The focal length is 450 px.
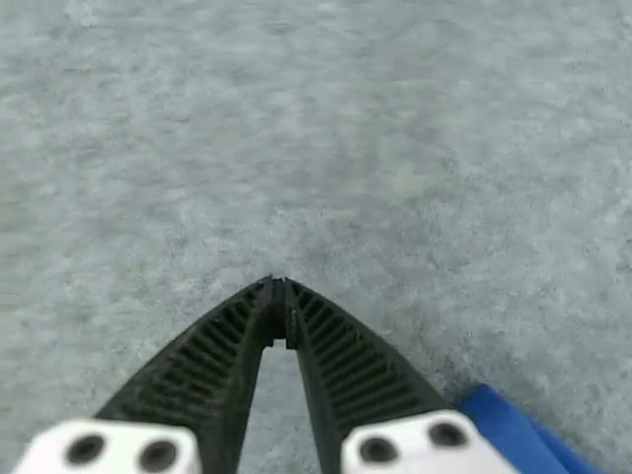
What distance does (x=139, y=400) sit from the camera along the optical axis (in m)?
0.085

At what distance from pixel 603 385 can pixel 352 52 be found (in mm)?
186

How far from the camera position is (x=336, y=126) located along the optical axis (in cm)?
19.7

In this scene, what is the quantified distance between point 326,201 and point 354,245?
0.073 ft

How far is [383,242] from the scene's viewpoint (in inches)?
7.61

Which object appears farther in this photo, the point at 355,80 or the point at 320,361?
the point at 355,80

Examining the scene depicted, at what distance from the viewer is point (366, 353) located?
0.100 meters

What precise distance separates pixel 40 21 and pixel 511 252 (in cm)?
22.7

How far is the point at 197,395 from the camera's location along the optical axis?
86 millimetres

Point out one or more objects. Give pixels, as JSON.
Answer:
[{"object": "blue garment", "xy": [513, 420]}]

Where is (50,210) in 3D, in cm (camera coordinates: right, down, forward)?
(-10.4, -0.8, 18.0)

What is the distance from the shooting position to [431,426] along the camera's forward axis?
0.256ft

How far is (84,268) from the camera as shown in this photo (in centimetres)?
17.8

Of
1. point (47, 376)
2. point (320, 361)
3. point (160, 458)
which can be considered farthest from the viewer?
point (47, 376)

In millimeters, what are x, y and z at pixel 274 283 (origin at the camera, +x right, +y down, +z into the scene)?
(-11, 16, 131)

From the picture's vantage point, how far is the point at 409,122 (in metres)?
0.203

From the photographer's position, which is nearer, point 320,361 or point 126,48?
point 320,361
